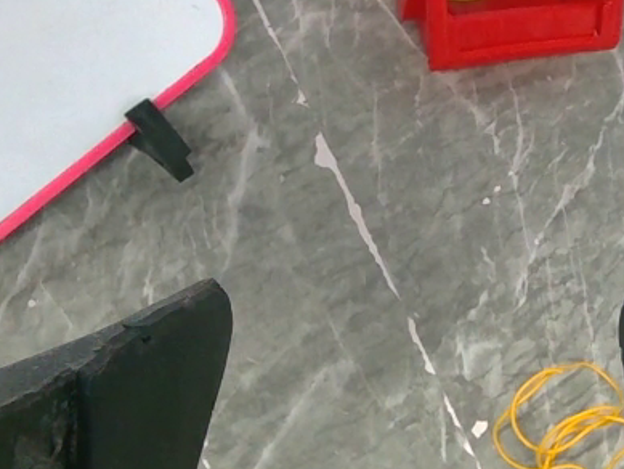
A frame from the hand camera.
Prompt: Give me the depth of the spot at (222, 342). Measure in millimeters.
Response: 152 mm

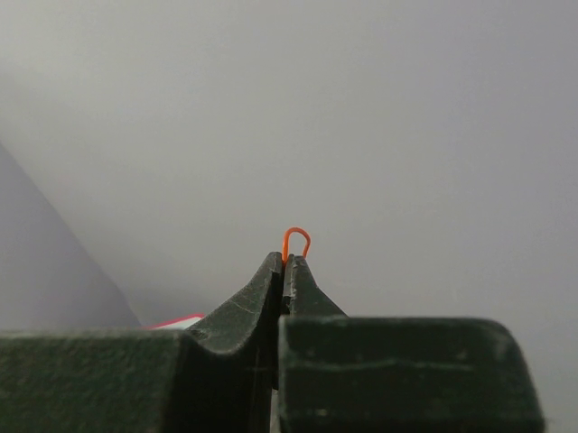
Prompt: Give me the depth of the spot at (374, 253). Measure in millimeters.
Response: 459 mm

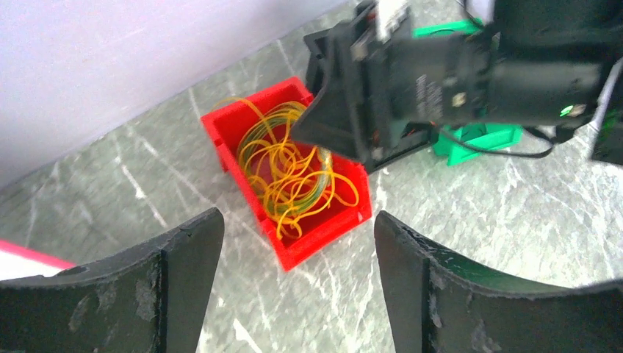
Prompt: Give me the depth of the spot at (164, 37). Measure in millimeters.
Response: 343 mm

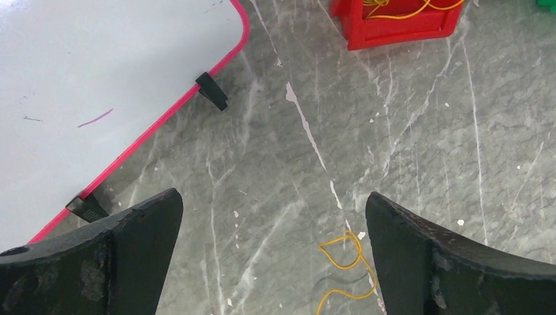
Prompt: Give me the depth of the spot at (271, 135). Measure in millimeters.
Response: 328 mm

